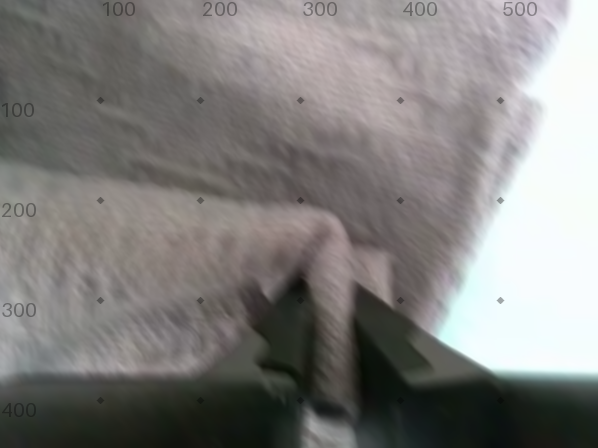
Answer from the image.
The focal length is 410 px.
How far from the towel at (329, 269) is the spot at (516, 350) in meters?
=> 0.078
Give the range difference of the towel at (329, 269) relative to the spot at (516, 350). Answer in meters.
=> -0.037
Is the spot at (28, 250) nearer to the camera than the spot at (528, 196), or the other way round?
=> spot at (28, 250)
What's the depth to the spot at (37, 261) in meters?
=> 0.098
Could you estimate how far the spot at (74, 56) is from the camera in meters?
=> 0.121
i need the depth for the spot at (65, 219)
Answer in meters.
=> 0.099
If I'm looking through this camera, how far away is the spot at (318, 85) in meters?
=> 0.115
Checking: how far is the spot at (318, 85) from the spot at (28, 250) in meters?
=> 0.089
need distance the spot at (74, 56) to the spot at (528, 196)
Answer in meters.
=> 0.148
